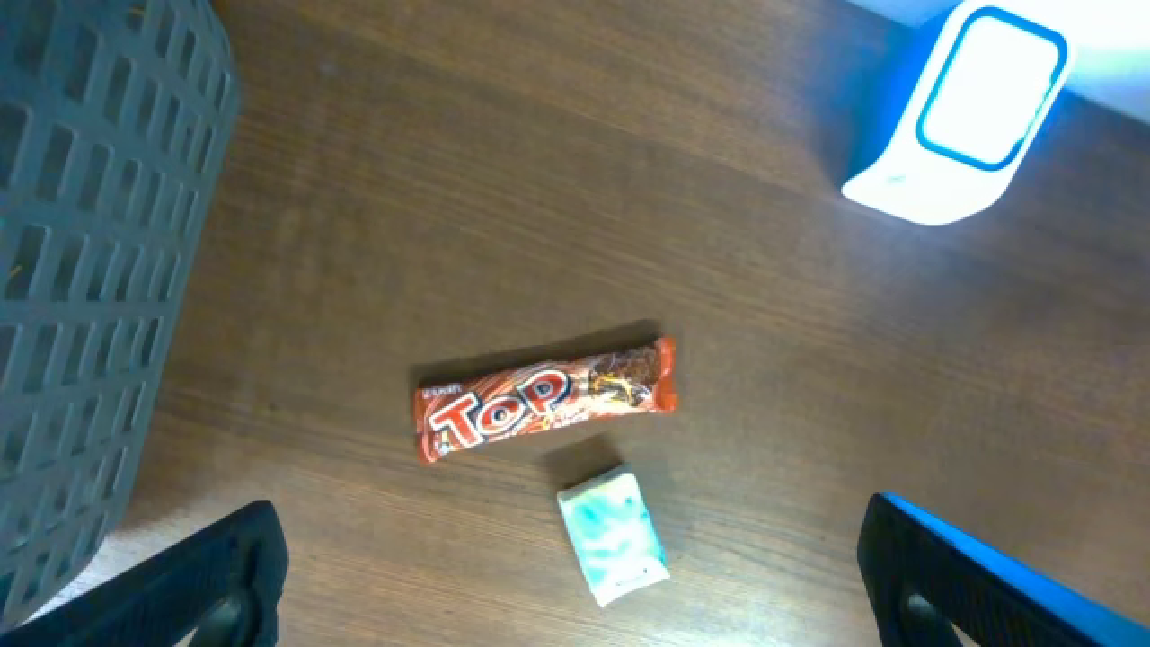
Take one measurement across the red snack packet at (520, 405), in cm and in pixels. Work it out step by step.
True size ≈ 17.3 cm
Endpoints: (418, 427), (671, 373)
Size in the image = √((671 − 418)² + (427 − 373)²) = 259 px
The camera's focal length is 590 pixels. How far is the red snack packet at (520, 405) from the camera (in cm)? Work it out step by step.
Depth = focal length × true size ÷ size in the image = 590 × 17.3 ÷ 259 = 39.4 cm
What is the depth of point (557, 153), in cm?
40.1
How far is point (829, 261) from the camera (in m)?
0.432
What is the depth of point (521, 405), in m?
0.381
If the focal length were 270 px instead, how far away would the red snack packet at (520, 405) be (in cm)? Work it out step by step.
Depth = focal length × true size ÷ size in the image = 270 × 17.3 ÷ 259 = 18.0 cm
